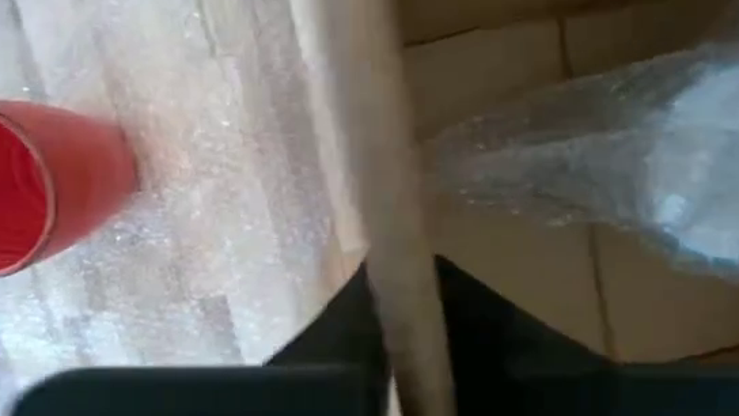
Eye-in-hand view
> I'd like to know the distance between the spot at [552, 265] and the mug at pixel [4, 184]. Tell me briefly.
Estimated: 34.6 centimeters.
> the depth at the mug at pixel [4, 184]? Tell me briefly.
Somewhere near 24.7 centimeters.
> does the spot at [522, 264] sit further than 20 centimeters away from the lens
Yep.
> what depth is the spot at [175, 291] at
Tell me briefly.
Approximately 32.2 centimeters.
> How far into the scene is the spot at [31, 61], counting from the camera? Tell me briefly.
I'd estimate 29.0 centimeters.
